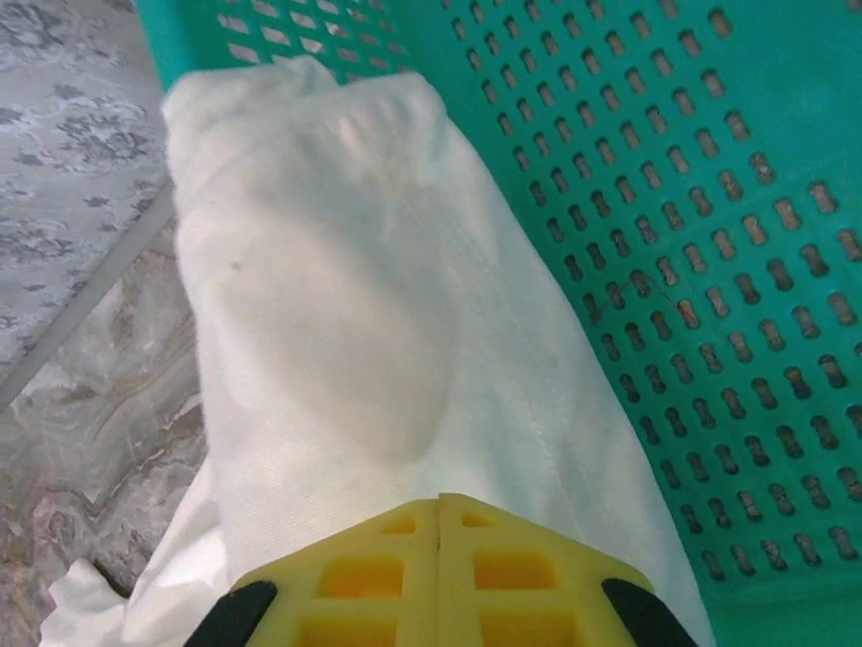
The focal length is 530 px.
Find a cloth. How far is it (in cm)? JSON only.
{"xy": [396, 356], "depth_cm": 10.7}
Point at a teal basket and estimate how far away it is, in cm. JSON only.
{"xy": [668, 144], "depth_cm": 16.7}
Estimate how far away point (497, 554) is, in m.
0.072
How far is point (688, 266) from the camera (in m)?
0.167
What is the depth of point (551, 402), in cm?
11.4
